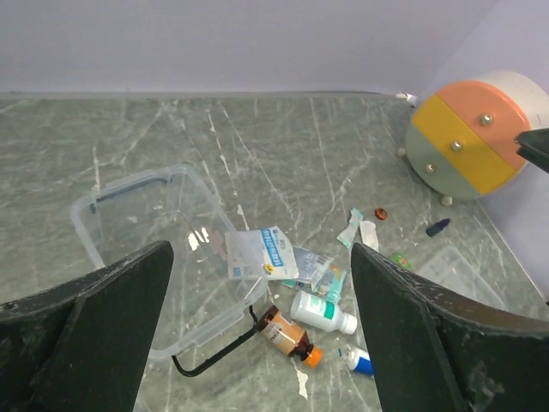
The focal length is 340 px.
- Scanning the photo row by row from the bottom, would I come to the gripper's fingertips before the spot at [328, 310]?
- No.
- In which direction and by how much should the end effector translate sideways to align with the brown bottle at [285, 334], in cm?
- Right: 1.4 centimeters.
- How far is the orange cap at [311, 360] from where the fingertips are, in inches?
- 14.9 inches.
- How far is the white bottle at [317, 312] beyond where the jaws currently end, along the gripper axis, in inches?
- 4.8 inches.
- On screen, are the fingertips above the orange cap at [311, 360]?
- Yes.
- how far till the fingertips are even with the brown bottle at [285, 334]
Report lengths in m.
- 0.086 meters.
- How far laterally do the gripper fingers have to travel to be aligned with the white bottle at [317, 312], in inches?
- Right: 2.5 inches.
